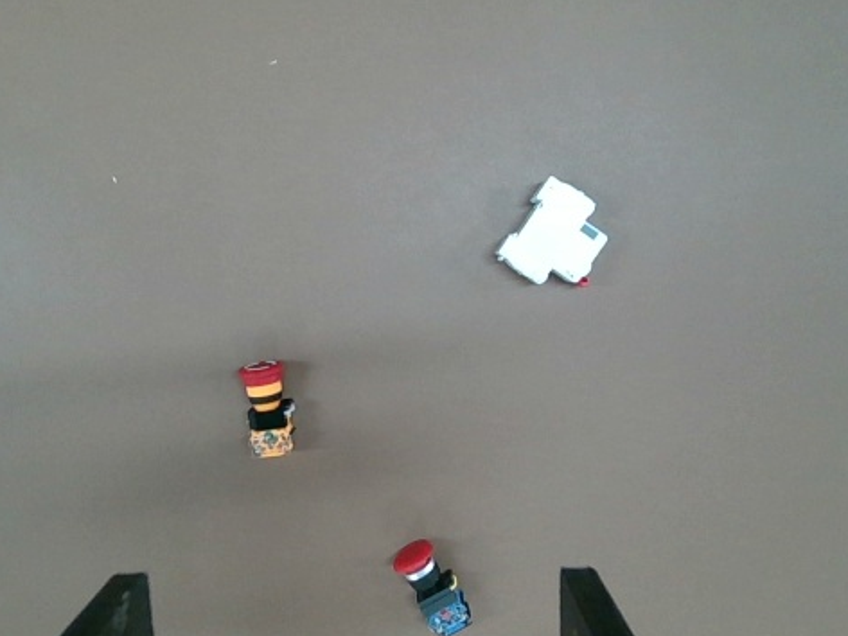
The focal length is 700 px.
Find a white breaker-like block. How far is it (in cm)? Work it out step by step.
Position in the image: (554, 241)
Edge pixels: (532, 279), (586, 197)
Apparent size = sqrt((586 - 532)**2 + (279 - 197)**2) = 98 px
Physical size ~ 7.7 cm
Distance = focal length * physical size / apparent size = 700 * 7.7 / 98 = 55.0 cm
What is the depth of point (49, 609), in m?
0.632
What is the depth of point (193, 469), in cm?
61.3
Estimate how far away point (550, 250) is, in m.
0.549
